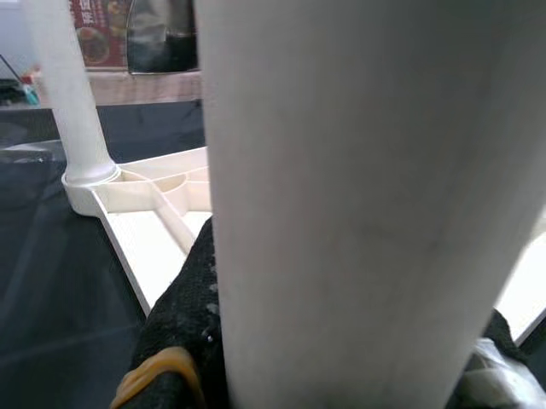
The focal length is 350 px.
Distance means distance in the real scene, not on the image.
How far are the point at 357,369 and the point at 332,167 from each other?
0.038m

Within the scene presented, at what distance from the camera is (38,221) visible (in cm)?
30.4

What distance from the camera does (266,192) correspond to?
5.1cm

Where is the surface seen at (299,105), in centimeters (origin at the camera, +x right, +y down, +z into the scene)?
(0.3, -1.3, 4.5)

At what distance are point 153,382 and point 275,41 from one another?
0.056 metres

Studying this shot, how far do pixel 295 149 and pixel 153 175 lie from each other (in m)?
0.310

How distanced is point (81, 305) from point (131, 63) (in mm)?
828

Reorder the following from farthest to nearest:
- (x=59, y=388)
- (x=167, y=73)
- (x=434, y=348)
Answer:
(x=167, y=73), (x=59, y=388), (x=434, y=348)

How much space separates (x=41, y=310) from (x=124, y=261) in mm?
58

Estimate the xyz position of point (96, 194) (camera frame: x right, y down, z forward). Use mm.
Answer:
(-154, -5, 290)

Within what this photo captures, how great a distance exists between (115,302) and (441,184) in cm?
24.0

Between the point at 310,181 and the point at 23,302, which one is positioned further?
the point at 23,302

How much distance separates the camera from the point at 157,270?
250 mm

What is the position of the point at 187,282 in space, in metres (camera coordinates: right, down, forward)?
(-0.017, 0.016, 0.066)

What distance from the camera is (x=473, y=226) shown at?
1.90 inches

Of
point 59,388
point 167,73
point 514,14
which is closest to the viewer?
point 514,14

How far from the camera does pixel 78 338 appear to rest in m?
0.208

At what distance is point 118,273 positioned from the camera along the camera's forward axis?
0.842 feet

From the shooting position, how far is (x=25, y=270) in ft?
0.826

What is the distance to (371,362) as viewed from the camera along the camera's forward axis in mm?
60

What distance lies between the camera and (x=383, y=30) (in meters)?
0.040

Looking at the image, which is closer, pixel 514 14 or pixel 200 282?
pixel 514 14
